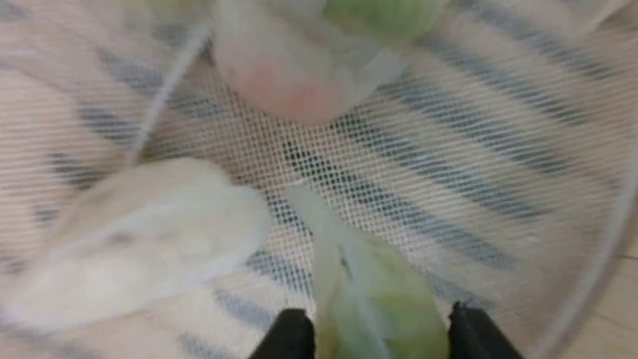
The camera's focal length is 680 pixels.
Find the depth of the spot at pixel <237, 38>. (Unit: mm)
169 millimeters
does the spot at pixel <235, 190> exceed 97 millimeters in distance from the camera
Yes
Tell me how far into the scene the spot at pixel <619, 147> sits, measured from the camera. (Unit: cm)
17.9 centimeters
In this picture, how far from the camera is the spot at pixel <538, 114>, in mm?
179 millimeters
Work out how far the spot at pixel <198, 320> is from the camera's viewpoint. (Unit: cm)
17.5 centimeters
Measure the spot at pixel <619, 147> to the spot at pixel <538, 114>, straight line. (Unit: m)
0.024 meters
